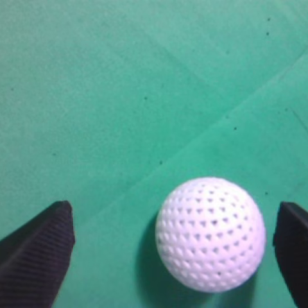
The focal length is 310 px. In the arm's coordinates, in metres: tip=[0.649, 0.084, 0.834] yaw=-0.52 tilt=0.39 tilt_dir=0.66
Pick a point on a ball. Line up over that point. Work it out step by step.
Ball: pixel (210, 235)
Going straight down, the gripper lands at: (176, 225)
Error right in the picture ≈ 0.006 m
Error up in the picture ≈ 0.003 m
Picture right, in the arm's axes = (cos(yaw), sin(yaw)) = (cos(-0.52), sin(-0.52)) = (0.868, -0.497)
Picture up, in the arm's axes = (-sin(yaw), cos(yaw)) = (0.497, 0.868)
Move = error right × picture right + error up × picture up = 0.006 × (0.868, -0.497) + 0.003 × (0.497, 0.868) = (0.007, 0.000) m
New position = tip + move = (0.649, 0.084) + (0.007, 0.000) = (0.656, 0.084) m
Length of the move = √(0.007² + 0.000²) = 0.007 m
Lined up before the move (within 0.02 m)? 0.007 < 0.02, so yes
